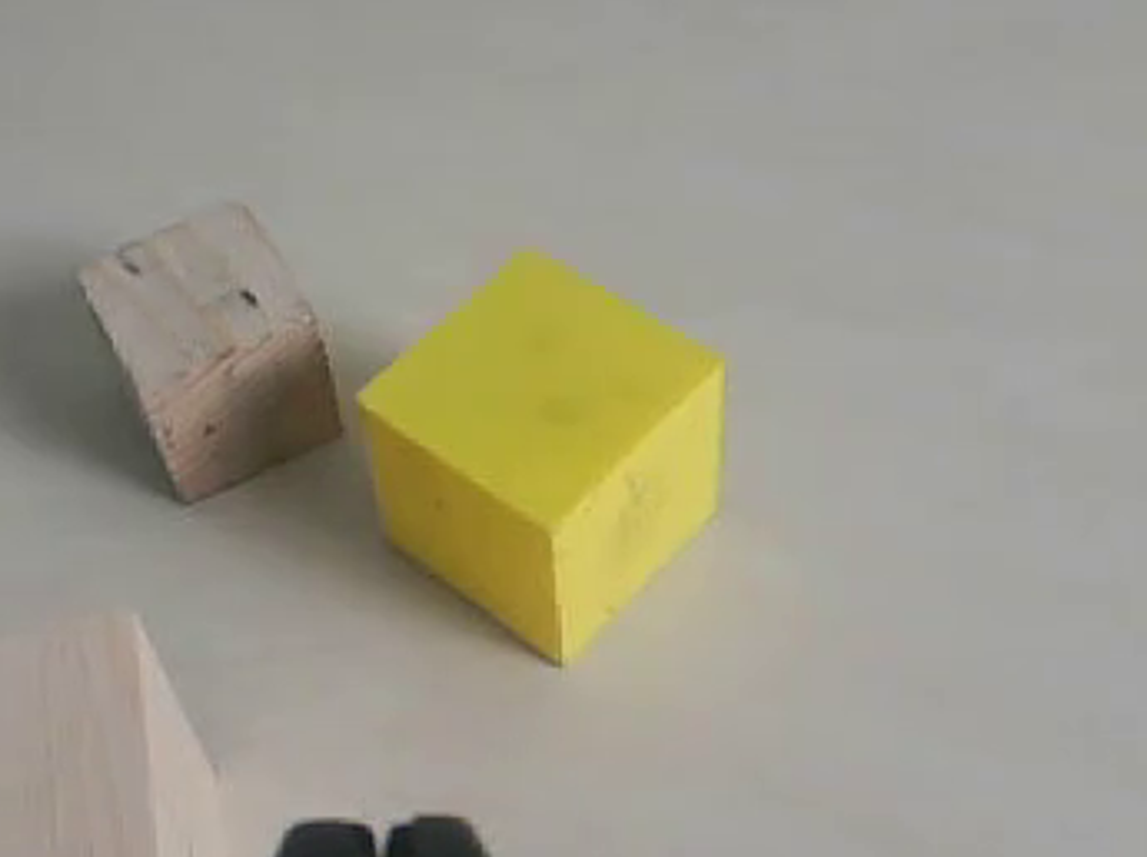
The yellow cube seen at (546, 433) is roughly 8.5cm across.
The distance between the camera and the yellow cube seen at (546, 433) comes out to 36.1cm.
